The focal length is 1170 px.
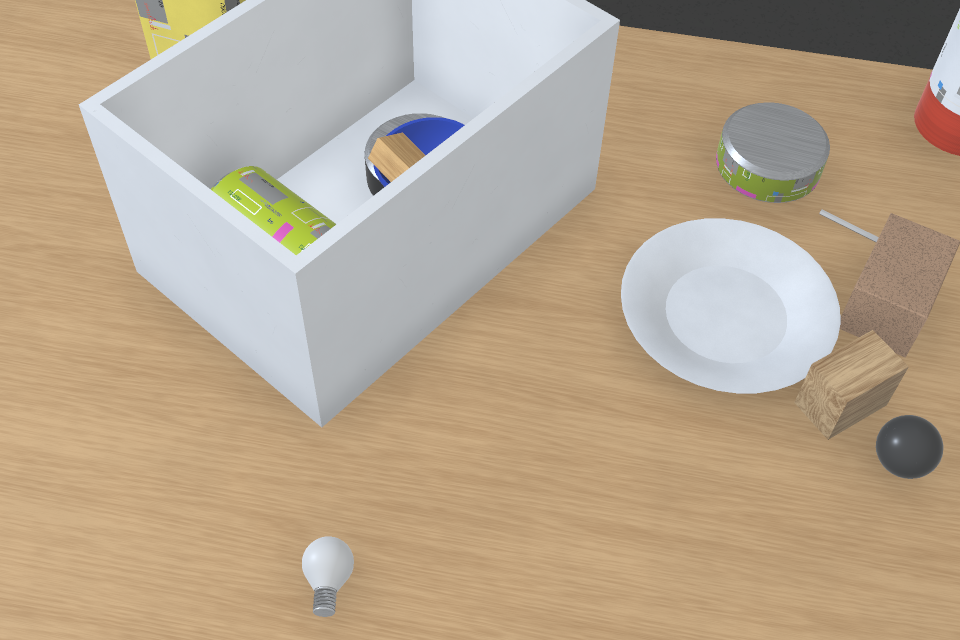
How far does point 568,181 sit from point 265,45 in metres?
0.243

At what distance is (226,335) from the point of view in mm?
820

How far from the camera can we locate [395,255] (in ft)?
2.431

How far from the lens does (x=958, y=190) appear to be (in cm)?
94.2

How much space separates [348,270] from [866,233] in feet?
1.416

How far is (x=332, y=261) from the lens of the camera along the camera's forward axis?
68.6 cm

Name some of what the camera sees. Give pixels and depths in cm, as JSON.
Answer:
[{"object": "bulb", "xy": [327, 571], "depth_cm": 70.8}, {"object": "plate", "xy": [730, 305], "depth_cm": 86.4}]

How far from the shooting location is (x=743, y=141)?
920mm

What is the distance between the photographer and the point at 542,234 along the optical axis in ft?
2.968

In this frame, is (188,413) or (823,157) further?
(823,157)

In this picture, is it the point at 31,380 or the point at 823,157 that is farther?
the point at 823,157

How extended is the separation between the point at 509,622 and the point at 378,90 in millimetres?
462

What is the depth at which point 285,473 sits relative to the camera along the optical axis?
778mm

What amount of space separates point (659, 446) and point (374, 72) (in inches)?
15.19

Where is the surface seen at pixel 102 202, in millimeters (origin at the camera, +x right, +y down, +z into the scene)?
(-296, -92, 915)

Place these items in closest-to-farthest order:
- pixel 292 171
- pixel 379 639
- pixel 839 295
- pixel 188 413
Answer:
pixel 379 639 < pixel 188 413 < pixel 839 295 < pixel 292 171

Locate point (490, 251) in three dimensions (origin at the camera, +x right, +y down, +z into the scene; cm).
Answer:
(0.8, -5.0, 84.8)

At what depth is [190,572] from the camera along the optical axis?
736 mm
